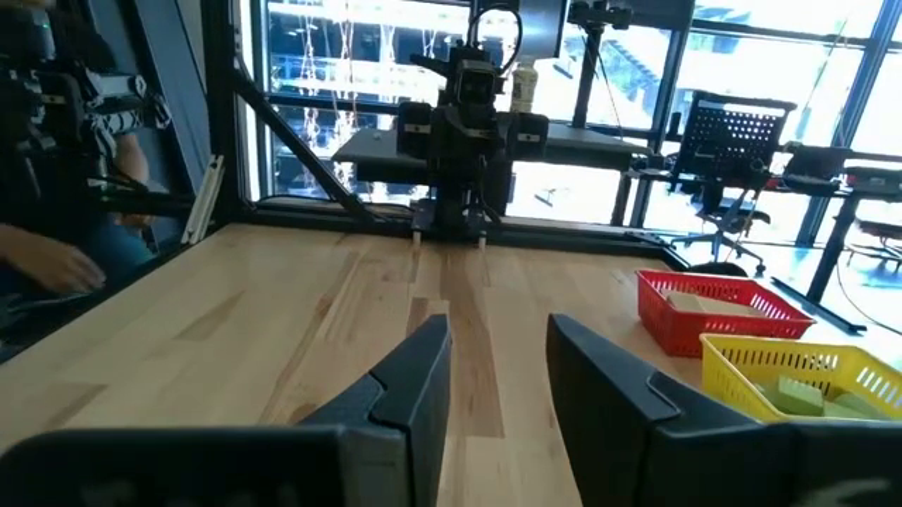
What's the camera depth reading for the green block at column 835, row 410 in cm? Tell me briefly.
Close to 36.4 centimetres.

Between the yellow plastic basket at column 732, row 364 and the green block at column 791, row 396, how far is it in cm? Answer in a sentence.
They're about 5.1 centimetres apart.

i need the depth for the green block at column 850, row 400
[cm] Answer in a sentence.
The depth is 38.7 centimetres.

